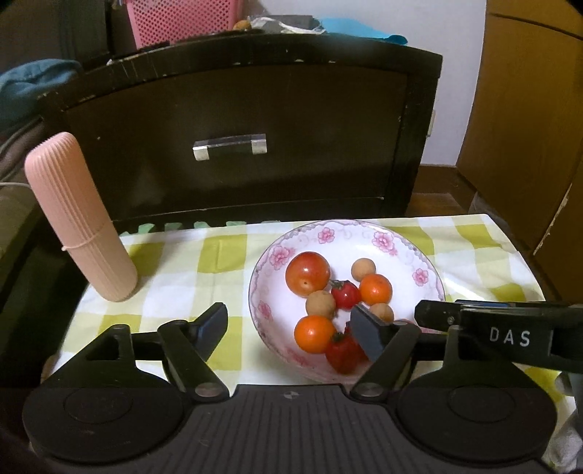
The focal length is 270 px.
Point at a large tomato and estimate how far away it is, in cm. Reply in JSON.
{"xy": [308, 272], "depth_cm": 24.3}
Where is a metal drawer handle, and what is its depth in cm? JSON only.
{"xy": [230, 146], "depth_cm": 30.9}
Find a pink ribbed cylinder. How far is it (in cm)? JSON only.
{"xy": [80, 219], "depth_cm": 18.9}
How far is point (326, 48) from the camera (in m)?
0.247
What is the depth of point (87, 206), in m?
0.194
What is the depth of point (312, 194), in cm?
39.7
